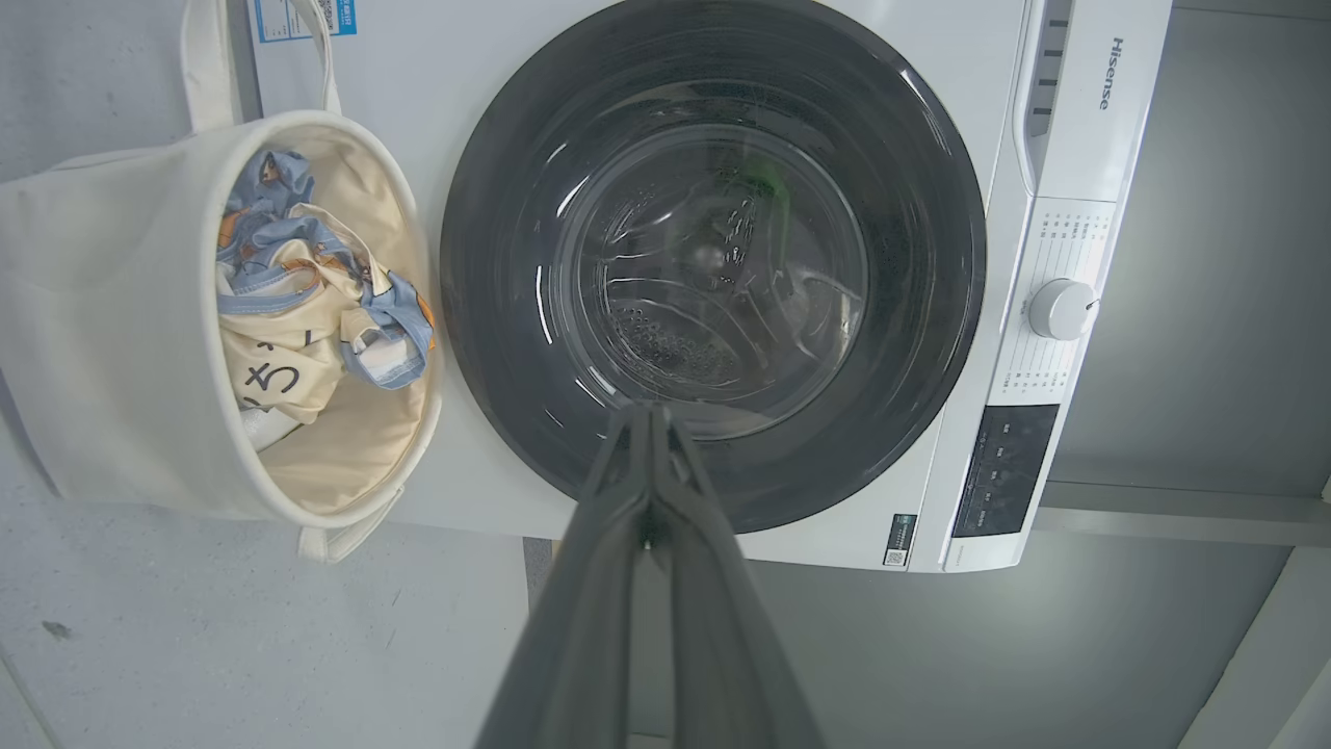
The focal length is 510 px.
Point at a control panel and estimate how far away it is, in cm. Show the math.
Location: (1002, 469)
Endpoints: (996, 535), (1080, 200)
Apparent span = √((1080 − 996)² + (535 − 200)²) = 345 px
Actual span ≈ 33.7 cm
Distance from the camera = focal length × actual span / apparent span = 510 × 33.7 / 345 = 49.8 cm
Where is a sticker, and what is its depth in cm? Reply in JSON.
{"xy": [902, 526], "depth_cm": 53.4}
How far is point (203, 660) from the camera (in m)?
0.484
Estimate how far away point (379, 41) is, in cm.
45.4
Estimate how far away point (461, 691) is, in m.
1.054
